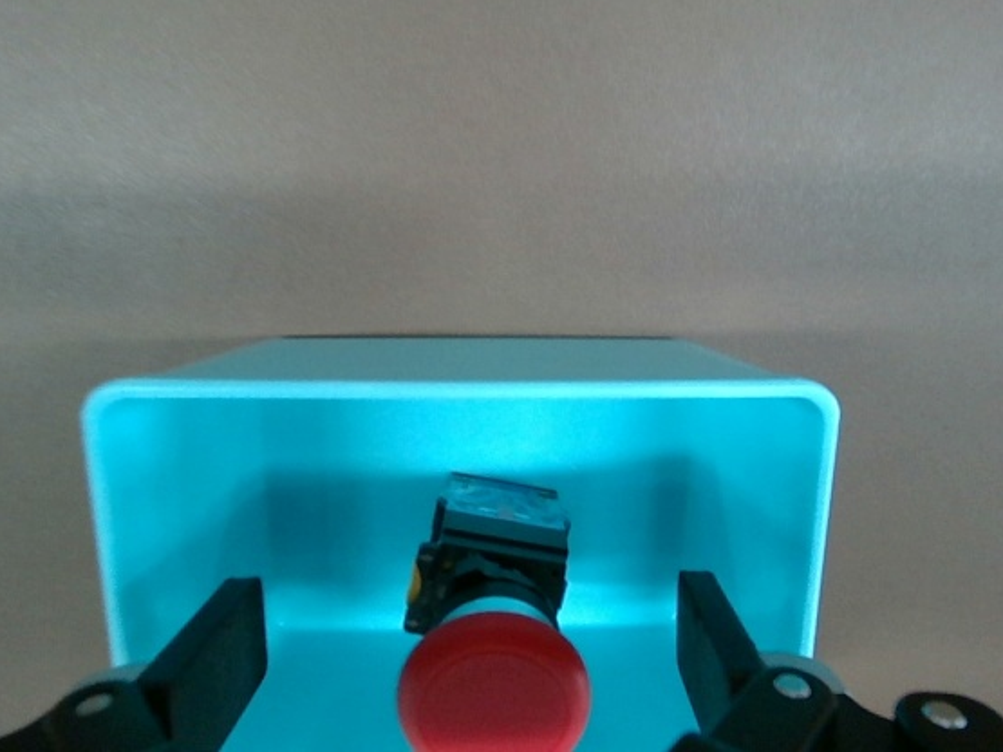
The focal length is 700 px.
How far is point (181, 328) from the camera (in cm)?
19.6
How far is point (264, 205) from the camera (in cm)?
19.1
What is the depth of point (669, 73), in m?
0.189
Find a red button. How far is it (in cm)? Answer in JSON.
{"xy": [496, 680], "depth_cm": 13.2}
